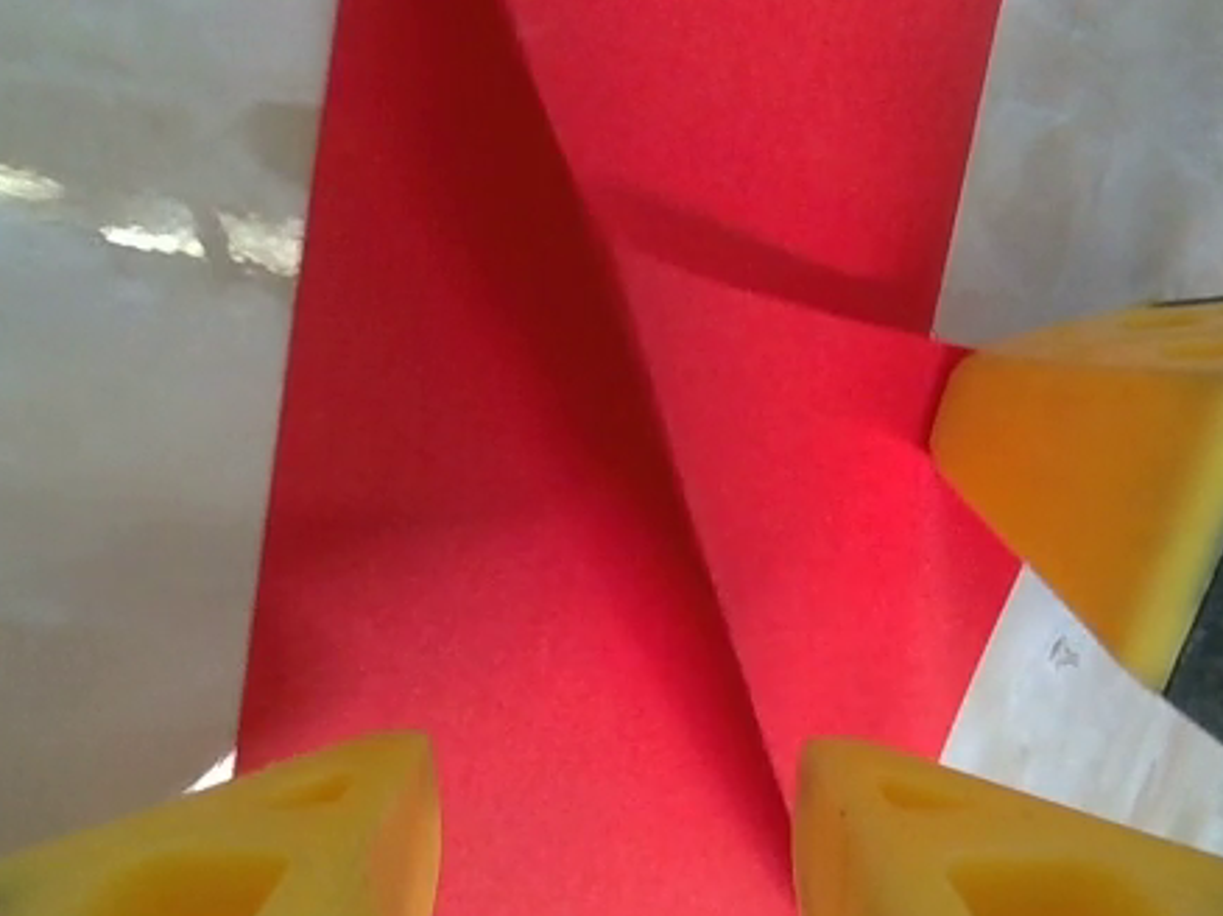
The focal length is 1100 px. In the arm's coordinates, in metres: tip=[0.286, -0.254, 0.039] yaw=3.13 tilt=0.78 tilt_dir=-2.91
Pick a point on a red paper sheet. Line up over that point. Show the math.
Red paper sheet: pixel (618, 529)
Spot straight below the gripper: (443, 671)
Gap right in the image ≈ 0.023 m
Gap up in the image ≈ 0.009 m
Image right, in the arm's axes = (cos(yaw), sin(yaw)) = (cos(3.13), sin(3.13)) = (-1.000, 0.012)
Image up, in the arm's axes = (-sin(yaw), cos(yaw)) = (-0.012, -1.000)
Move = gap right · image right + gap up · image up = 0.023 · (-1.000, 0.012) + 0.009 · (-0.012, -1.000) = (-0.023, -0.009) m
Goal = tip + move = (0.286, -0.254) + (-0.023, -0.009) = (0.263, -0.263) m
Distance to move = √((-0.023)² + (-0.009)²) = 0.025 m
Lined up before moving (within 0.02 m)? 0.025 ≥ 0.02, so no
